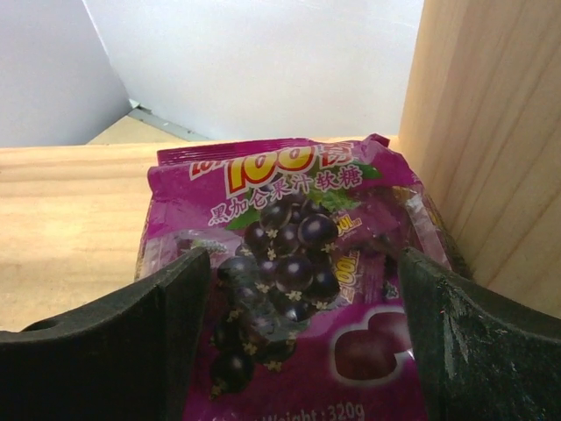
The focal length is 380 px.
[request] How far is the magenta bag at (302, 210) from where the fingertips are (cm)?
[reply] 1.8 centimeters
